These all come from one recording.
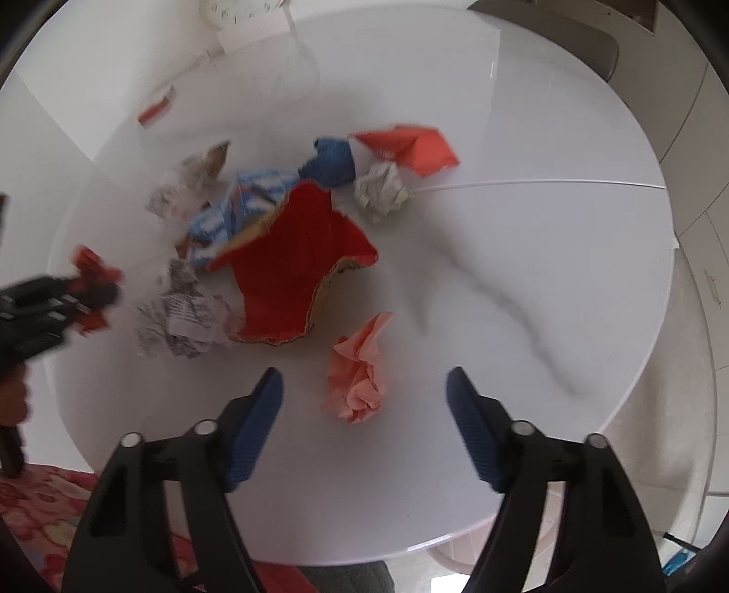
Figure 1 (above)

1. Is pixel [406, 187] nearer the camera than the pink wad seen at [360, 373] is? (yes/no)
No.
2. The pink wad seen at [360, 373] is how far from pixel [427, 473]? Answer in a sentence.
The distance from pixel [427, 473] to the pink wad seen at [360, 373] is 2.7 inches.
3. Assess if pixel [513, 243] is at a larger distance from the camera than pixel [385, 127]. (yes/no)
No.
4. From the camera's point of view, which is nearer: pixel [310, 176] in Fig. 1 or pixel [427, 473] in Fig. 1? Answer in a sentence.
Pixel [310, 176] in Fig. 1 and pixel [427, 473] in Fig. 1 differ in depth, and the closer of them is pixel [427, 473] in Fig. 1.
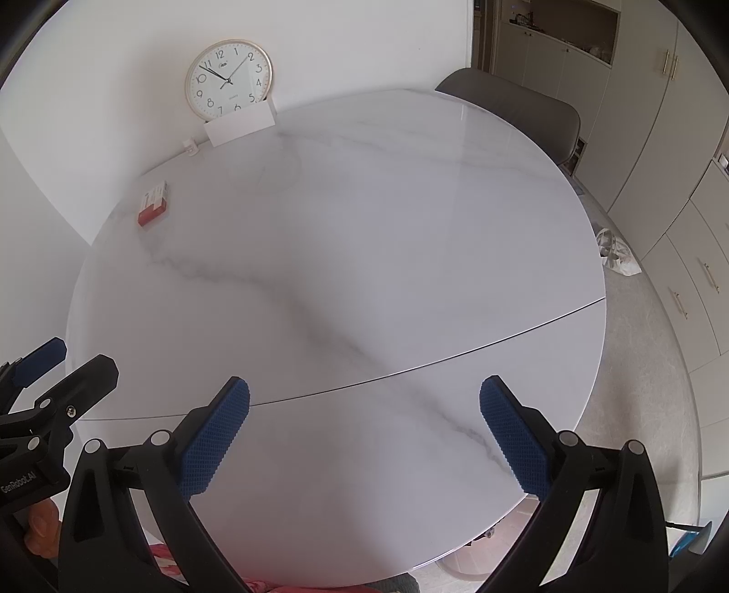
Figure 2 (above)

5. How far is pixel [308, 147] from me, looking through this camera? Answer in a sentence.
From the viewpoint of this photo, pixel [308, 147] is 21.4 inches away.
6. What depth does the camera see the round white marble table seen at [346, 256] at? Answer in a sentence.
Looking through the camera, the round white marble table seen at [346, 256] is about 15.3 inches away.
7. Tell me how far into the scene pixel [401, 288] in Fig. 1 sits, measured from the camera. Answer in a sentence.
The distance between the camera and pixel [401, 288] in Fig. 1 comes out to 6.5 inches.
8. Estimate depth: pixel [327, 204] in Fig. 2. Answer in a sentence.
The picture puts pixel [327, 204] in Fig. 2 at a depth of 17.5 inches.
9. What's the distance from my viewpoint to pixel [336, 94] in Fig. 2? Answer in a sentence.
Looking through the camera, pixel [336, 94] in Fig. 2 is about 26.4 inches away.
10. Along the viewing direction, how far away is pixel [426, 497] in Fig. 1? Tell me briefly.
The scene depth at pixel [426, 497] in Fig. 1 is 4.9 inches.
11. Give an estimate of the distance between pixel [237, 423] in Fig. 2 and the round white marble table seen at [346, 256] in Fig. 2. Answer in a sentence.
The round white marble table seen at [346, 256] in Fig. 2 lies at a distance from pixel [237, 423] in Fig. 2 of about 12.5 inches.
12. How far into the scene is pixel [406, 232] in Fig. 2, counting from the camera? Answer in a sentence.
Relative to the camera, pixel [406, 232] in Fig. 2 sits at a depth of 15.6 inches.
